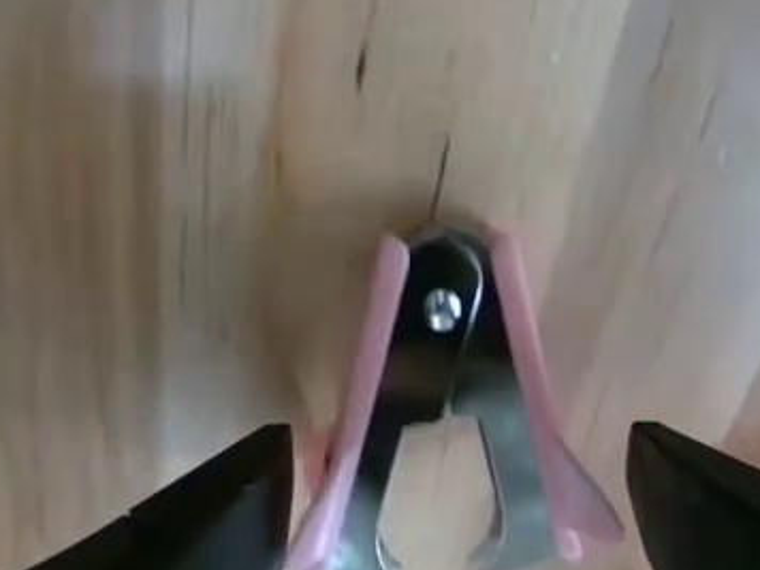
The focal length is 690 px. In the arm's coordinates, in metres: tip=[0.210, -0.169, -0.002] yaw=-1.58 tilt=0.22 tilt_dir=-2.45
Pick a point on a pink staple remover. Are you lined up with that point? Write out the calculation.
Pink staple remover: pixel (447, 355)
Spot straight below the gripper: (468, 435)
Offset right in the image: about -0.003 m
Offset up in the image: about 0.015 m
Image right, in the arm's axes = (cos(yaw), sin(yaw)) = (cos(-1.58), sin(-1.58)) = (-0.009, -1.000)
Image up, in the arm's axes = (-sin(yaw), cos(yaw)) = (1.000, -0.009)
Move = offset right * image right + offset up * image up = -0.003 * (-0.009, -1.000) + 0.015 * (1.000, -0.009) = (0.015, 0.003) m
Goal = tip + move = (0.210, -0.169) + (0.015, 0.003) = (0.225, -0.166) m
Length of the move = sqrt(0.015^2 + 0.003^2) = 0.015 m
Lined up (within 0.02 m)? 0.015 < 0.02, so yes
